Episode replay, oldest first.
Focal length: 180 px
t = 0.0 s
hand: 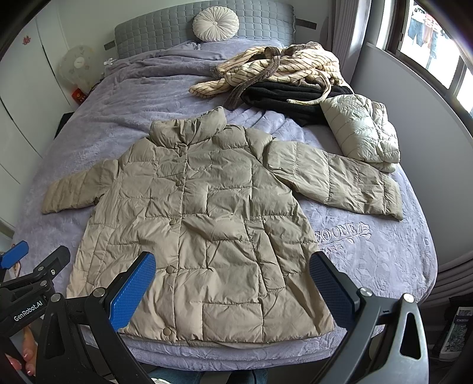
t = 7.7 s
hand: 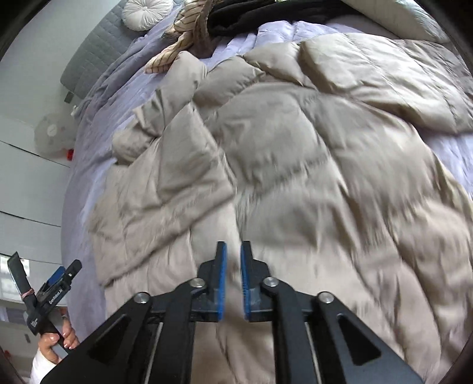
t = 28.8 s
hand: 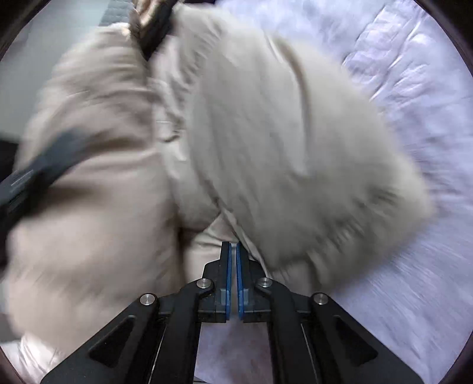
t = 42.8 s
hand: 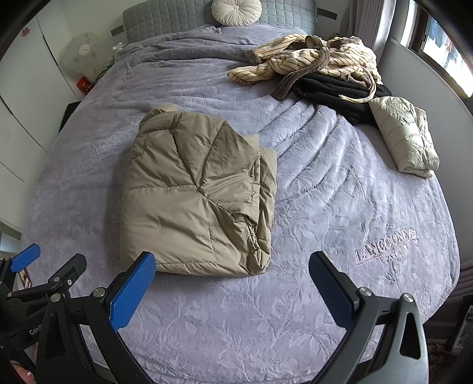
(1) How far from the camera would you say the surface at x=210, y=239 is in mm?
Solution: 258 millimeters.
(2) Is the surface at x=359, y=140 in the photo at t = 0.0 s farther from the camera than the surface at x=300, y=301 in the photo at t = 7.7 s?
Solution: Yes.
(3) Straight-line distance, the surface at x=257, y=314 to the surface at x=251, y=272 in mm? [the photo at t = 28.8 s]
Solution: 26 millimeters.
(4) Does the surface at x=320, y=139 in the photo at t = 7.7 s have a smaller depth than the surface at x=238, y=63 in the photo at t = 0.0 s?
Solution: Yes.
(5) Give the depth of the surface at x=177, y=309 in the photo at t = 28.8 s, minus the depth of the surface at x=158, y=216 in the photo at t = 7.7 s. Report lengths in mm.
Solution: -137 millimeters.
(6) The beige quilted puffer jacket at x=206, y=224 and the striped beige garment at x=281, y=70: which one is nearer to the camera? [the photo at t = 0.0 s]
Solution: The beige quilted puffer jacket.
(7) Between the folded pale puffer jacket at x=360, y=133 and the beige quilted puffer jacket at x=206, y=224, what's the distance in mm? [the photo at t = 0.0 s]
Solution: 453 millimeters.
